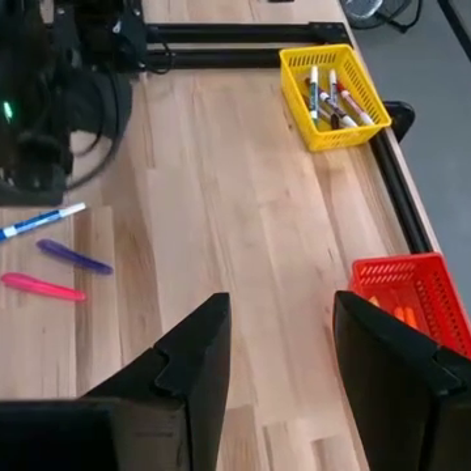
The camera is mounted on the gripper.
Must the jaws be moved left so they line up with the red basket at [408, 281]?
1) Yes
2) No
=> 2) No
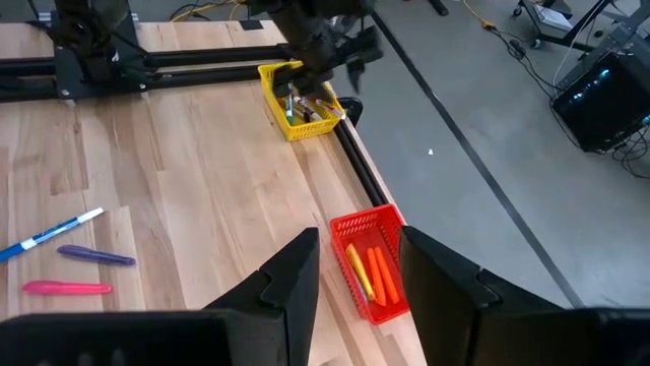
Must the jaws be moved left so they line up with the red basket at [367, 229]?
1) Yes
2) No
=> 2) No
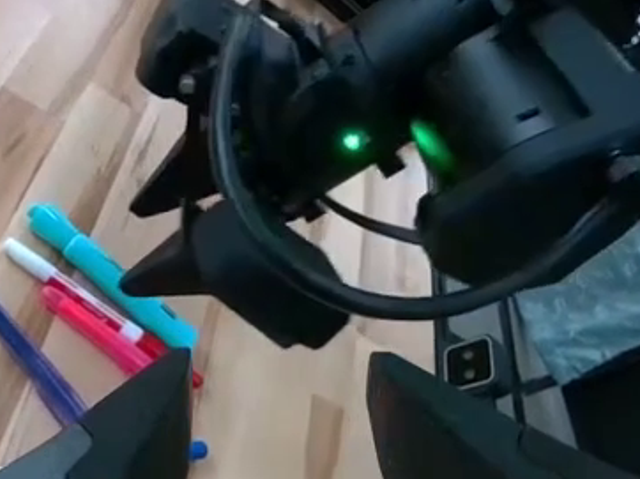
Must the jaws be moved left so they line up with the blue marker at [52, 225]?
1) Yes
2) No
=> 1) Yes
